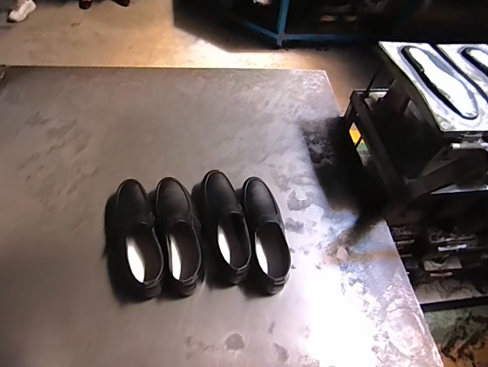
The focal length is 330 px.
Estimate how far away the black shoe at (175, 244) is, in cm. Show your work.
Edge pixels: (164, 177), (192, 294)
True size parallel to the image plane ≈ 27.9 cm
Size in the image = √((192 − 164)² + (294 − 177)²) = 120 px
Distance = focal length × true size ÷ size in the image = 330 × 27.9 ÷ 120 = 76.7 cm
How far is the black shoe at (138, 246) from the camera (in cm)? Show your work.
Edge pixels: (122, 181), (150, 298)
True size parallel to the image plane ≈ 27.4 cm
Size in the image = √((150 − 122)² + (298 − 181)²) = 120 px
Distance = focal length × true size ÷ size in the image = 330 × 27.4 ÷ 120 = 75.3 cm
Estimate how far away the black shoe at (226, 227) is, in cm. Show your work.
Edge pixels: (207, 172), (242, 279)
True size parallel to the image plane ≈ 27.1 cm
Size in the image = √((242 − 207)² + (279 − 172)²) = 113 px
Distance = focal length × true size ÷ size in the image = 330 × 27.1 ÷ 113 = 79.1 cm
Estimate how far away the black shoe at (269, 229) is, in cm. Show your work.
Edge pixels: (258, 177), (270, 295)
True size parallel to the image plane ≈ 28.2 cm
Size in the image = √((270 − 258)² + (295 − 177)²) = 119 px
Distance = focal length × true size ÷ size in the image = 330 × 28.2 ÷ 119 = 78.2 cm
